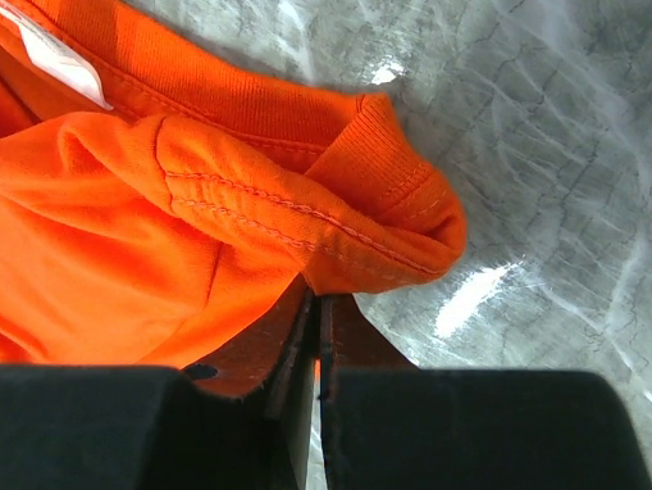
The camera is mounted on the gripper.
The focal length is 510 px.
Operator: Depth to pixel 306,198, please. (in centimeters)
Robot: It's 12.0 centimeters away.
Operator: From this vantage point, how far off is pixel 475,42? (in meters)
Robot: I'd say 0.103 meters.
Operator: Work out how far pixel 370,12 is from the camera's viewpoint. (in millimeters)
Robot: It's 108 millimeters away.
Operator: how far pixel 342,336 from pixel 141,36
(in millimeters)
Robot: Close to 97 millimeters.
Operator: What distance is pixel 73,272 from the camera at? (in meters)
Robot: 0.175 meters or so.
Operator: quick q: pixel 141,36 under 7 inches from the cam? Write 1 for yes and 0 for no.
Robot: 1
